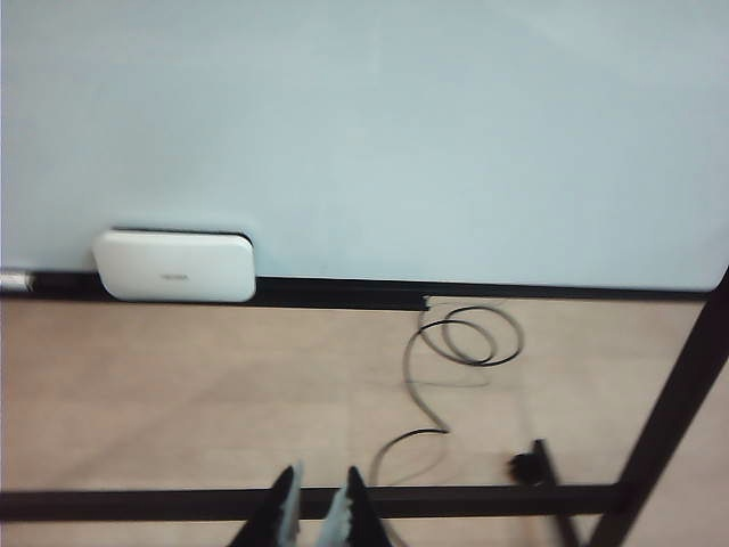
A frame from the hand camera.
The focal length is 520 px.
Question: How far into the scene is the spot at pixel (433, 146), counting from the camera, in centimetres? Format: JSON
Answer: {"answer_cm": 40.8}

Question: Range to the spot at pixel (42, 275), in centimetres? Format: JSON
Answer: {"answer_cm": 46.4}

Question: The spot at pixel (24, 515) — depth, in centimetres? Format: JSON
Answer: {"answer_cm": 65.4}

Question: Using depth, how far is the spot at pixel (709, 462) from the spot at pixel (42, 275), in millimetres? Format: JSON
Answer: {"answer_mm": 1299}

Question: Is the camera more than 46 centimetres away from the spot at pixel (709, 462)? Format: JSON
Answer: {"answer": true}

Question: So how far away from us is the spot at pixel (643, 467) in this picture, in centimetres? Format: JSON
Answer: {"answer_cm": 64.9}

